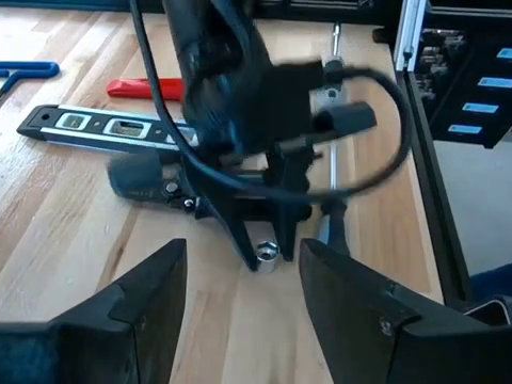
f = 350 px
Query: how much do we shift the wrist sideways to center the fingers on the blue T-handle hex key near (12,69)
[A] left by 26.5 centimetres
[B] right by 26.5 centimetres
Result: A
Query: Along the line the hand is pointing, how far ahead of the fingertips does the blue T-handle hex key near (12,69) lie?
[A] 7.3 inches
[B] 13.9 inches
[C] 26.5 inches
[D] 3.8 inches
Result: B
